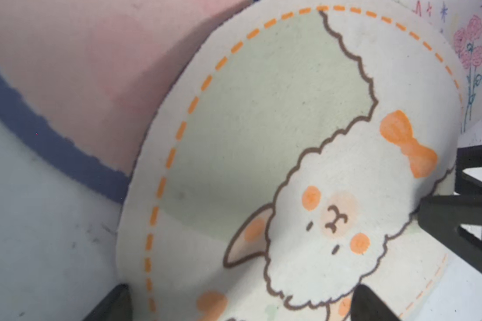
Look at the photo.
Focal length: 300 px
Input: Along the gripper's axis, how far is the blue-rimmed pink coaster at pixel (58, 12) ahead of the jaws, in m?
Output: 0.017 m
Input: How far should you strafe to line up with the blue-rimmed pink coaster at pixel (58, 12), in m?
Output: left 0.048 m
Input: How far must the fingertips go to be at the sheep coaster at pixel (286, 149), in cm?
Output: 5.0 cm
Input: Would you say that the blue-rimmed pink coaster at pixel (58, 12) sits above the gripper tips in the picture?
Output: yes
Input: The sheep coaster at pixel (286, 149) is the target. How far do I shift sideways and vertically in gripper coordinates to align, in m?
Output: right 0.015 m, up 0.034 m
